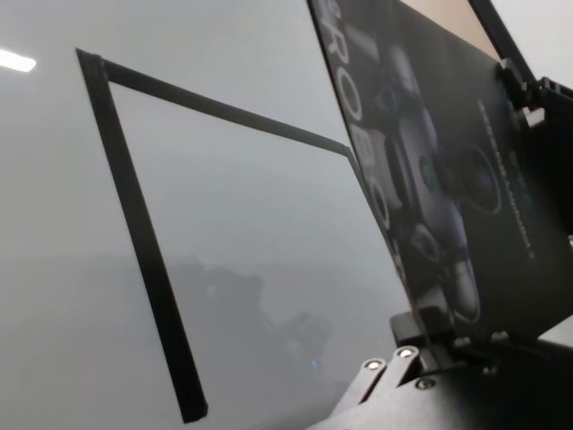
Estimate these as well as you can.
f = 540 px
How far are point (x=99, y=243) and point (x=150, y=141) from each other? [cm] A rough figure will do.
Answer:
8 cm
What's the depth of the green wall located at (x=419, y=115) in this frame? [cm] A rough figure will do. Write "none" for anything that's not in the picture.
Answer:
none
Point to the table. Write "none" for anything that's not in the picture.
Answer:
(x=252, y=206)
